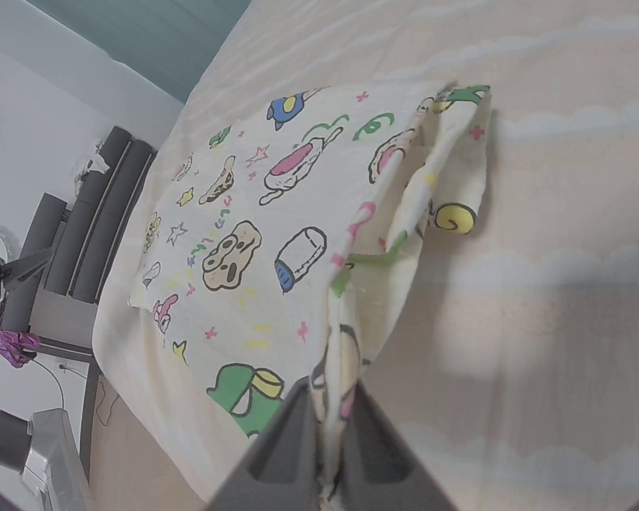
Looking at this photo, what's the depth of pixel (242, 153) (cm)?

approx. 19.5 cm

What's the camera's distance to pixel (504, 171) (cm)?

approx. 11.5 cm

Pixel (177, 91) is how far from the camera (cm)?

approx. 182.7 cm

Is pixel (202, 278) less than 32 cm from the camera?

yes

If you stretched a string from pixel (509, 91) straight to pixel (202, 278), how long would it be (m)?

approx. 0.213 m

